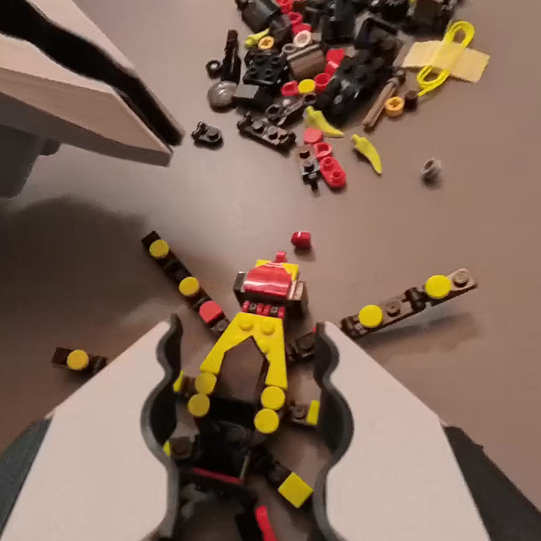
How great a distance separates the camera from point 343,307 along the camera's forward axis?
0.605 ft

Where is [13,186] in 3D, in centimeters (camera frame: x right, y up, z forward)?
(-9.6, 2.9, 17.8)

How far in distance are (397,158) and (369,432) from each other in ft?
0.503

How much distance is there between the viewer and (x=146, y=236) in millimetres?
209

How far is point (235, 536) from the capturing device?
14.6 centimetres

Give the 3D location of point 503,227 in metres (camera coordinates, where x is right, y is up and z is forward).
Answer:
(0.088, 0.014, 0.192)

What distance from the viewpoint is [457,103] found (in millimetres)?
225

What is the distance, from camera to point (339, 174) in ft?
0.693

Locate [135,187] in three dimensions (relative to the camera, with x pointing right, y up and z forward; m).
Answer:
(-0.065, 0.036, 0.231)

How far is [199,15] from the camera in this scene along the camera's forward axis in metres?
0.283

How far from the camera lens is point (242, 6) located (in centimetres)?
27.4

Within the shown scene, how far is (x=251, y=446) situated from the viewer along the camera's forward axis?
14.6 centimetres

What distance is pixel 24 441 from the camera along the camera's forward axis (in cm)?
8.0
